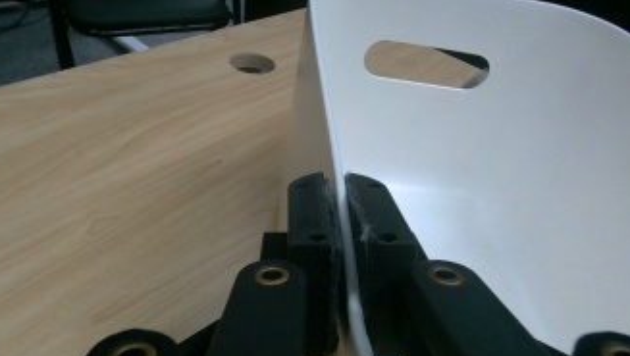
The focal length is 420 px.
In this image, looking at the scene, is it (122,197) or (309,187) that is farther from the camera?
(122,197)

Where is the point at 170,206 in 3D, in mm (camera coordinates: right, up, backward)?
(-98, -20, -278)

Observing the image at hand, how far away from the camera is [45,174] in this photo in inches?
11.00

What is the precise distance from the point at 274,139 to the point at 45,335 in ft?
0.722

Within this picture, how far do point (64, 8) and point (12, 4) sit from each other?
1197 millimetres

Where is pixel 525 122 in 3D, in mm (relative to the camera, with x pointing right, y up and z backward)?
(142, 37, -292)

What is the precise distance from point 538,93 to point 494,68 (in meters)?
0.034

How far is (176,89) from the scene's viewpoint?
392mm

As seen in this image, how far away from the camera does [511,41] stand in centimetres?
27.4

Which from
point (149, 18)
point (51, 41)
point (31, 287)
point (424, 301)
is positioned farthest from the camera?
point (51, 41)

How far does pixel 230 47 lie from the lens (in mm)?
480

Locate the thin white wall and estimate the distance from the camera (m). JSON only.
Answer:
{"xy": [503, 187], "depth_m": 0.304}

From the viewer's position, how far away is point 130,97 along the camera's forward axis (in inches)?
14.53

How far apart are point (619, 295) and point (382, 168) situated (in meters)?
0.157

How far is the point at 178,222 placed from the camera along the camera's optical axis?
0.270 metres

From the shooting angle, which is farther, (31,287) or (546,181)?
(546,181)

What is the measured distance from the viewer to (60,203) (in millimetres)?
264

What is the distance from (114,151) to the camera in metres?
0.311
